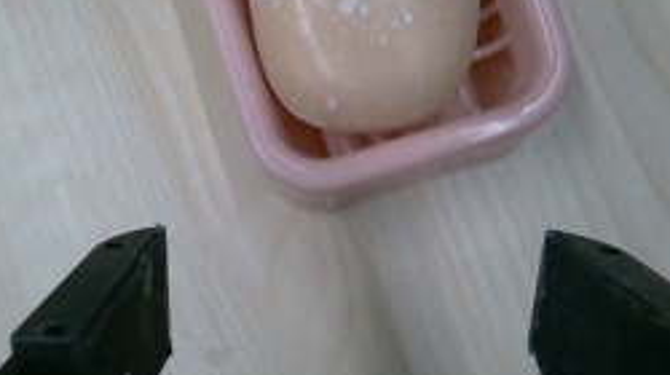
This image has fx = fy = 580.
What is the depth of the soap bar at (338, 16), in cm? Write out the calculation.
True span ≈ 5.5 cm
Edge pixels: (250, 16), (475, 16)
Span in pixels = 475 − 250 = 225 px
Depth = focal length × true span / span in pixels = 580 × 5.5 / 225 = 14.2 cm
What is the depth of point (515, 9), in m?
0.152
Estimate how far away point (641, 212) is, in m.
0.173
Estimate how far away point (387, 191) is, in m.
0.174
